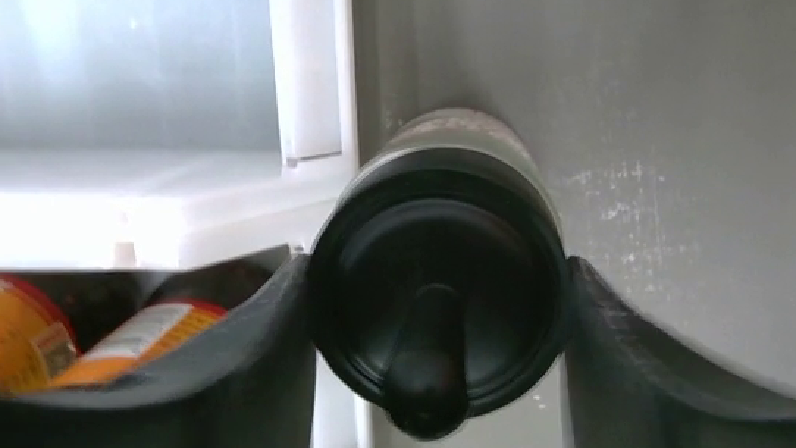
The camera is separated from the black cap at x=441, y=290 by 123 millimetres.
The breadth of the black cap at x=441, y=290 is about 61 millimetres.
